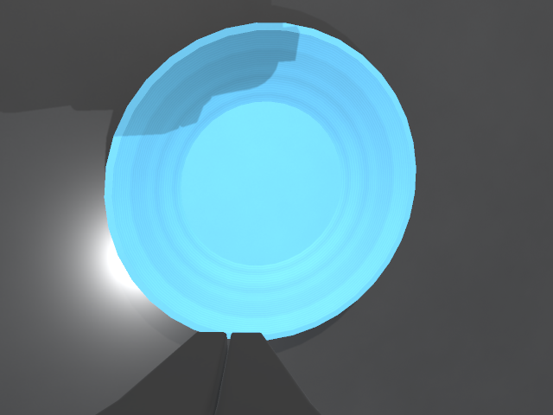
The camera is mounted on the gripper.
Need depth of the point at (500, 76) from the camera. Tell me briefly.

Around 25.5 cm.

How far is the plate at (260, 181) located from the point at (362, 69)? Tell me briefly.

roughly 7.1 cm

Distance from camera to the plate at (260, 181): does it exceed 10 cm? Answer yes or no.

Yes

How far back from the lens is the point at (278, 67)? Tell me briefly.

About 20.3 cm.

The point at (359, 243) is how far from the camera? Tell me briefly.

That's 23.8 cm.

Depth to the point at (475, 283), please. Tell me briefly.

It's 28.7 cm away.

From the viewpoint of this shot, is the point at (341, 192) under 10 cm away? Answer yes or no.

No

What's the range from the camera to the point at (362, 69)? Tell me briefly.

The point at (362, 69) sits about 20.6 cm away.

